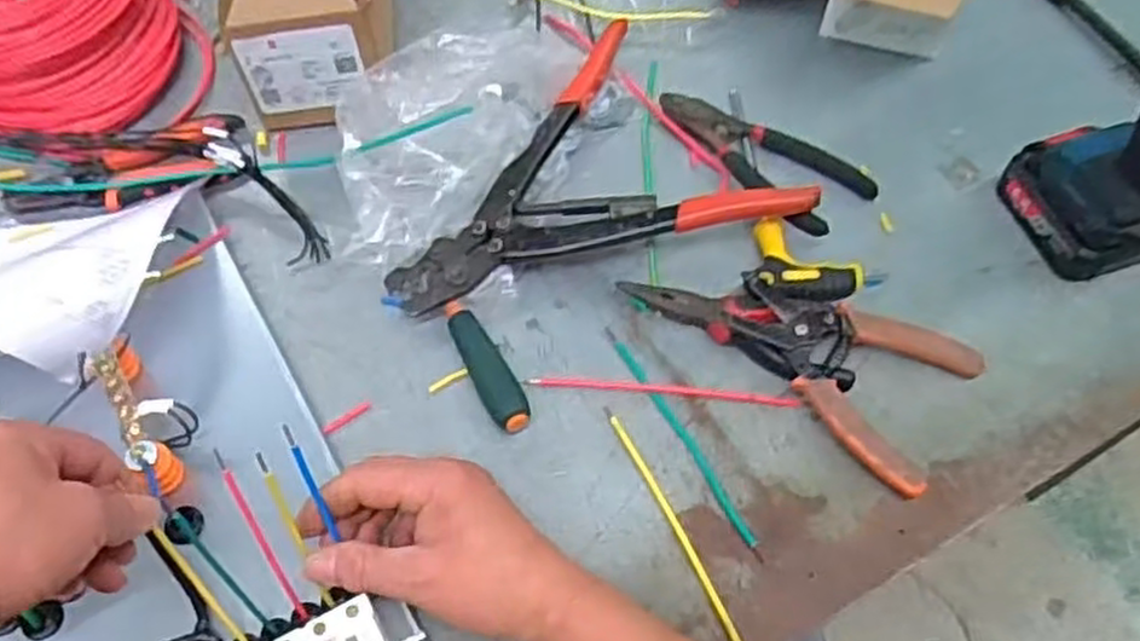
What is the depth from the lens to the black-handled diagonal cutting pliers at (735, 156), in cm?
60.9
